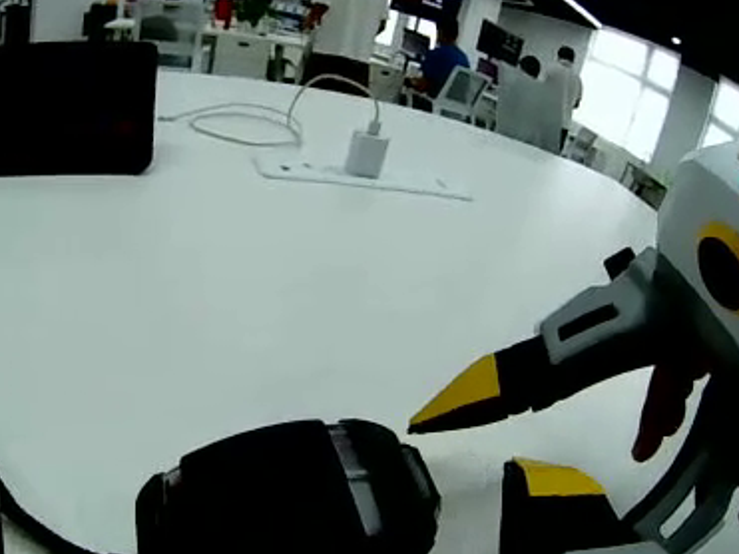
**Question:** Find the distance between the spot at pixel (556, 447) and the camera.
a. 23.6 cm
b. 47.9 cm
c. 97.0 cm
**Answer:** a

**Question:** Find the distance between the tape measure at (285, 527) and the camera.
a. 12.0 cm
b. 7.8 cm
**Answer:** b

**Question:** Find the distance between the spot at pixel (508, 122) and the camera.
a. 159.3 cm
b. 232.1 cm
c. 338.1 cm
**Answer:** a

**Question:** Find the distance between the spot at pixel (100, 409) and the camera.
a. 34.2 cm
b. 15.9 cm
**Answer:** b

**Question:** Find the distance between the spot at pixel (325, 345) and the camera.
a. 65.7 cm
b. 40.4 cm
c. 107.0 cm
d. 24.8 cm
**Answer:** d

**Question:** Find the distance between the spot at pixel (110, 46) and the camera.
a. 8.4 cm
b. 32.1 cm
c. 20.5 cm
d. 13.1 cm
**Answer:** b

